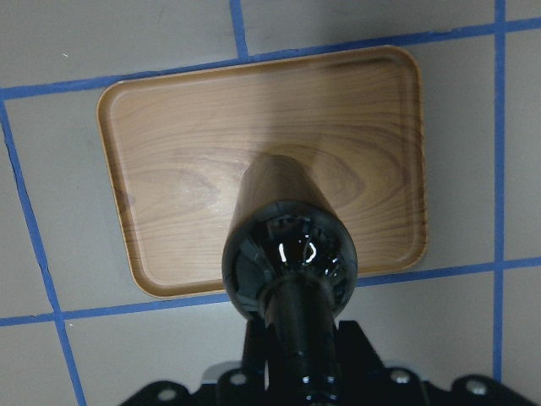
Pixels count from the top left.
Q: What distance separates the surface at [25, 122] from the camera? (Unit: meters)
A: I'd estimate 0.384 meters.
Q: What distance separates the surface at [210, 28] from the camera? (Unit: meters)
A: I'd estimate 0.366 meters.
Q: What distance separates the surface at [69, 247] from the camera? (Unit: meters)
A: I'd estimate 0.414 meters.
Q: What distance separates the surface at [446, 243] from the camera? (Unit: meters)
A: I'd estimate 0.416 meters.
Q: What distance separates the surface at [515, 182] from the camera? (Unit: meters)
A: I'd estimate 0.401 meters.
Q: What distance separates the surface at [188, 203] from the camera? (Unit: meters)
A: I'd estimate 0.403 meters.
